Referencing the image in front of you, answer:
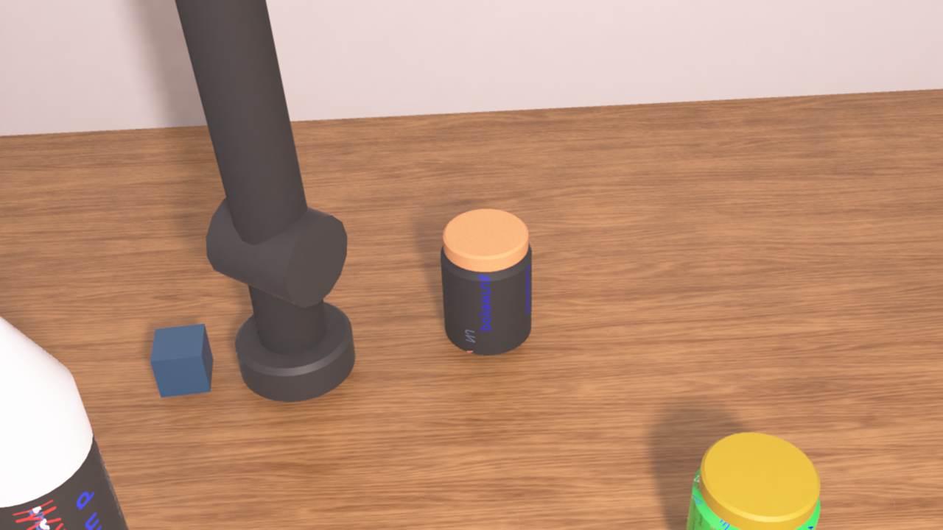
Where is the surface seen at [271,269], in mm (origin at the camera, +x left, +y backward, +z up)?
(138, -722, -3)

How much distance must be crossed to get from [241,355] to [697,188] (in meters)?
0.472

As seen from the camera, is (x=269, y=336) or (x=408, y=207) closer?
(x=269, y=336)

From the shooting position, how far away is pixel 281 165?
2.271 feet

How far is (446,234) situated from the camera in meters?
0.794

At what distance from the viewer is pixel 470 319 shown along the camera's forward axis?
0.805m

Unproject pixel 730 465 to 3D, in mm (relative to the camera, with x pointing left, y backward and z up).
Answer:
(-151, -609, -117)

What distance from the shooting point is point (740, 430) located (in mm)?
761

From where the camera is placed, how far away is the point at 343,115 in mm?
1139

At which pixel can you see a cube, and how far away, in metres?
[182, 360], 0.787 metres

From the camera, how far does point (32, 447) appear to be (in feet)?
1.710

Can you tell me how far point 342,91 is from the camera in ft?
3.678

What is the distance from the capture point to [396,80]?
1.116 meters

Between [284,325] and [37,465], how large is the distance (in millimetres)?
263

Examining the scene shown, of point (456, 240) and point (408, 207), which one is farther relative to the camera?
point (408, 207)

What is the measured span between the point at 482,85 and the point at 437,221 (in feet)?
0.702

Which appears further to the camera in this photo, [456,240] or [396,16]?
[396,16]

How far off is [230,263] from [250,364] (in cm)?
8.7
